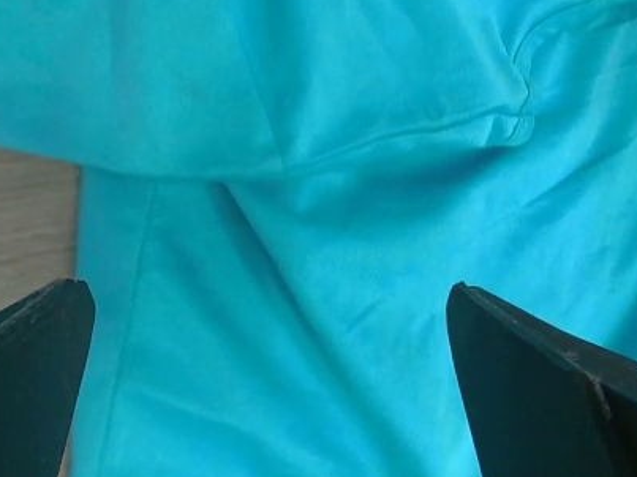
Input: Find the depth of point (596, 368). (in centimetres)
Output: about 9.3 cm
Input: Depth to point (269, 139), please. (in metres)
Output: about 0.220 m
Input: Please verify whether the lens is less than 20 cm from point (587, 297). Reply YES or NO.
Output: NO
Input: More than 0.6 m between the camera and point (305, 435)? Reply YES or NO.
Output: NO
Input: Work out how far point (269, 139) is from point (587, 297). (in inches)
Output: about 7.9 in
